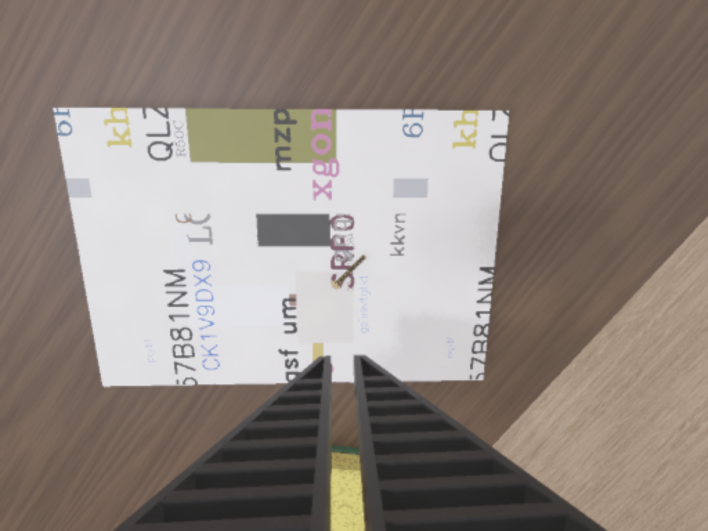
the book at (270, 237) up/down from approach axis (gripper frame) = 24 mm up
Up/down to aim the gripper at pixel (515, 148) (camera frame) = Up
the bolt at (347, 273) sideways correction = 4 mm right
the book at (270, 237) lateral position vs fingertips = 36 mm left
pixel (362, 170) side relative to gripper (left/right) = Right
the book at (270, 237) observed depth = 227 mm
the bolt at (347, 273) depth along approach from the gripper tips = 93 mm
